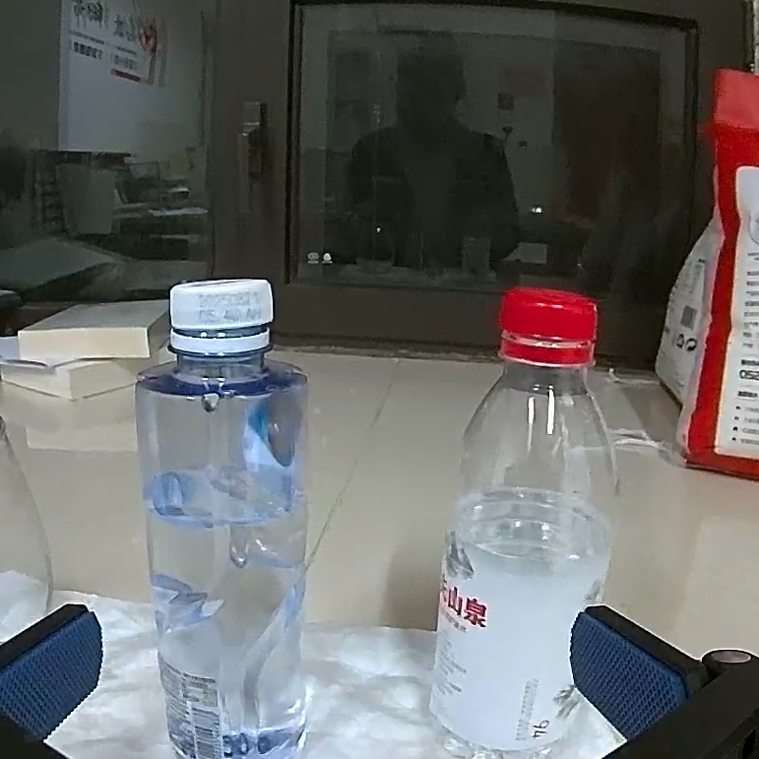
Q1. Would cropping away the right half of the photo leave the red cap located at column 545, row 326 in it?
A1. no

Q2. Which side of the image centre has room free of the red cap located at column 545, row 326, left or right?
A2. left

